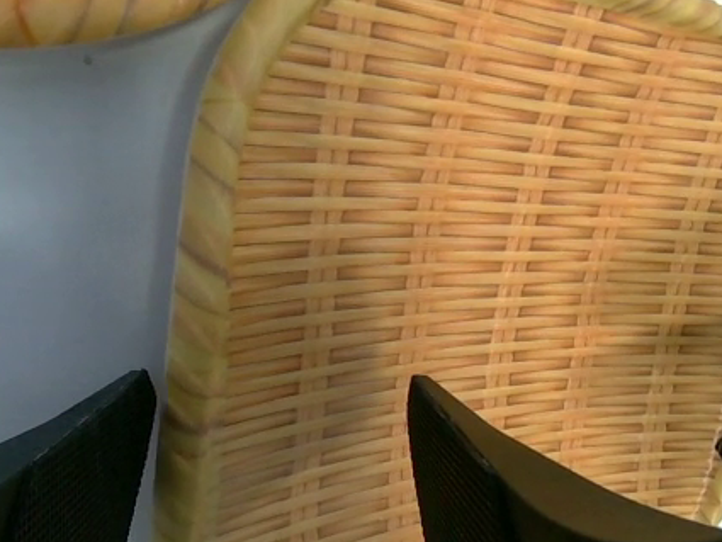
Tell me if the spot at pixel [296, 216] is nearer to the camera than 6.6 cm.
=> No.
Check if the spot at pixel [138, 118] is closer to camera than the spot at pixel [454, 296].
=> Yes.
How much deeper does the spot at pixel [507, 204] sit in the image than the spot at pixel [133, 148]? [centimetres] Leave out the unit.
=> 5.0
